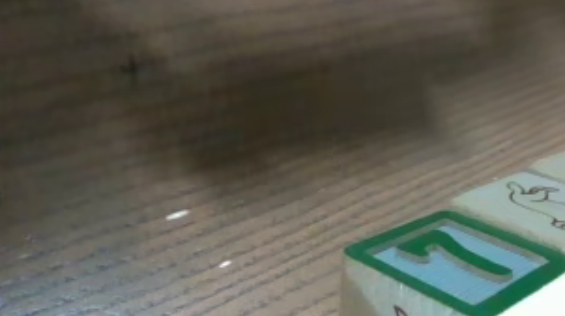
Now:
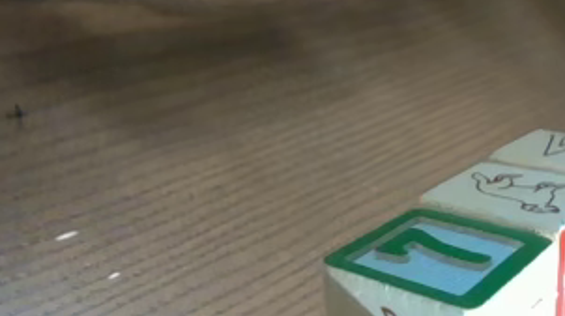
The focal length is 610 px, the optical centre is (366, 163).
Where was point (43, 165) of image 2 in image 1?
[156, 130]
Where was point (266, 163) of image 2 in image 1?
[389, 143]
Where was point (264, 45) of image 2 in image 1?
[396, 6]
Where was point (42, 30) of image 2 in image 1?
out of view
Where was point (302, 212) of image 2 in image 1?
[421, 201]
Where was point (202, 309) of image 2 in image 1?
[314, 306]
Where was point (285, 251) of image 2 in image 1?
hidden
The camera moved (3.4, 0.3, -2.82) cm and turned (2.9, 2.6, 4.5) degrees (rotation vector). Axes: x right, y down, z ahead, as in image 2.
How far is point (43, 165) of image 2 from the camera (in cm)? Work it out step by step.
In image 1: (156, 130)
Lens distortion: small
Without the rotation = (156, 130) rotated by (-2.9, -2.6, -4.5) degrees = (124, 179)
Shift in x = 124 − 43 = 81 px
Pixels from centre = 124 − 366 = -242 px
Depth = (focal length × move right − pixels from centre × move ahead) / shift = (610 × 3.4 − (-242) × (-2.82)) / 81 = (2074 − 682.44) / 81 = 1391.56 / 81 = 17.2 cm
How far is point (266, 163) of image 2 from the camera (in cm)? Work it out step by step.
In image 1: (389, 143)
Lens distortion: small
Without the rotation = (389, 143) rotated by (-2.9, -2.6, -4.5) degrees = (361, 173)
Shift in x = 361 − 266 = 95 px
Pixels from centre = 361 − 366 = -5 px
Depth = (focal length × move right − pixels from centre × move ahead) / shift = (610 × 3.4 − (-5) × (-2.82)) / 95 = (2074 − 14.1) / 95 = 2059.9 / 95 = 21.7 cm
